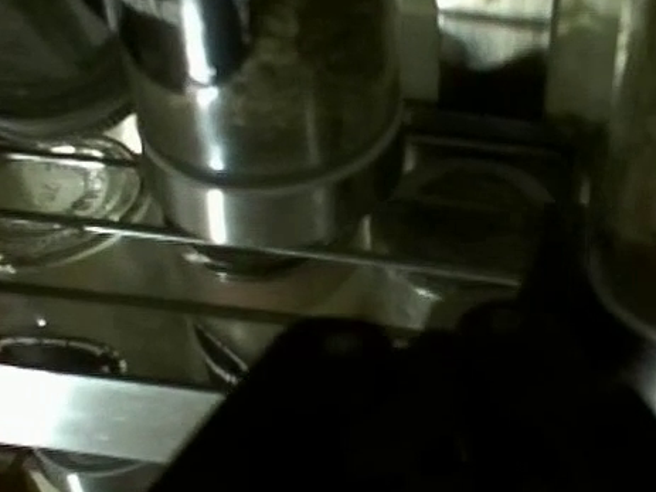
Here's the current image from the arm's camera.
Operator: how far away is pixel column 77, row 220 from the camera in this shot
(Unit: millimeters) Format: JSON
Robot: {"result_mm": 228}
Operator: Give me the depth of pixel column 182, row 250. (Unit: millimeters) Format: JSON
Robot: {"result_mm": 225}
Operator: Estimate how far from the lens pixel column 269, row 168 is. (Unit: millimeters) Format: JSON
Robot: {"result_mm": 161}
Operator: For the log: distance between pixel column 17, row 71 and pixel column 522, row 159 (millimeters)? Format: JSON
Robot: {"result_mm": 105}
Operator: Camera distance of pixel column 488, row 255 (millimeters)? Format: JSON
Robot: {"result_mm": 215}
